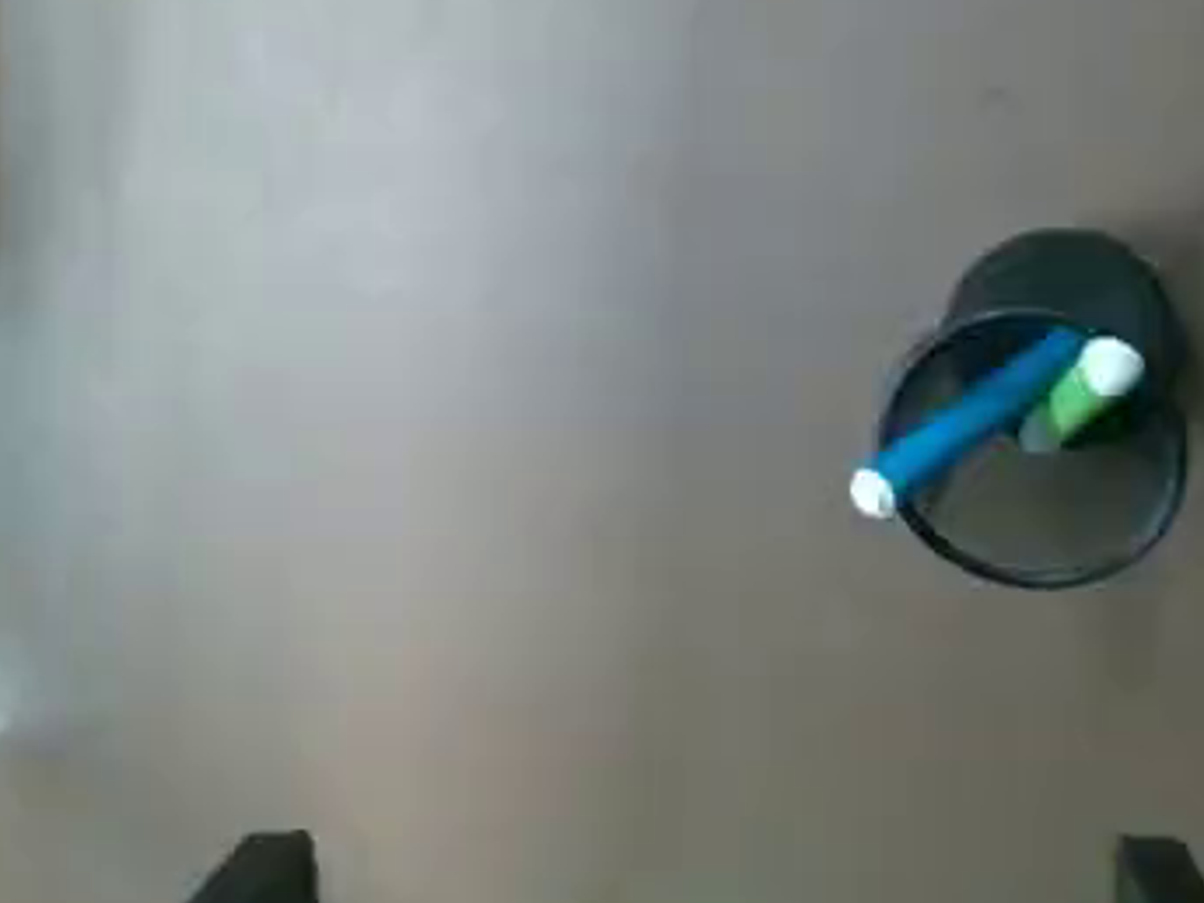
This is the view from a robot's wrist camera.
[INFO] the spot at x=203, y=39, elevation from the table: 0.0 centimeters
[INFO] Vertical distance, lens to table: 45.6 centimeters
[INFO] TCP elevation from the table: 33.9 centimeters
